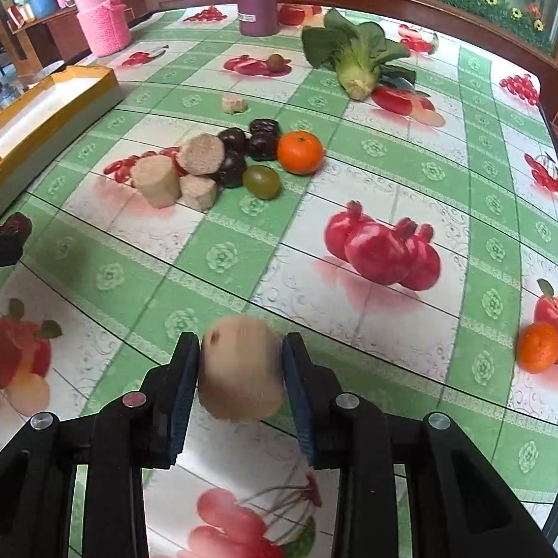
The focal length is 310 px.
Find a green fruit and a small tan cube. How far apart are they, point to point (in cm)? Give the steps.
Green fruit: pixel (261, 182), depth ≈ 21.1 cm
Small tan cube: pixel (233, 103), depth ≈ 27.1 cm
Gap in the image plane ≈ 9.7 cm
Depth gap = 27.1 - 21.1 = 6.0 cm
Total distance = √(gap in the image plane² + depth gap²) = √(9.7² + 6.0²) = 11.4 cm
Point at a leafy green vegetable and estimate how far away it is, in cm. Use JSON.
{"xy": [357, 56], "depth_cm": 26.0}
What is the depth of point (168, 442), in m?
0.07
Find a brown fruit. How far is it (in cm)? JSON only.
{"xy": [276, 62], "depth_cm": 30.8}
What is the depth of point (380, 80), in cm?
30.3
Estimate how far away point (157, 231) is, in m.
0.22
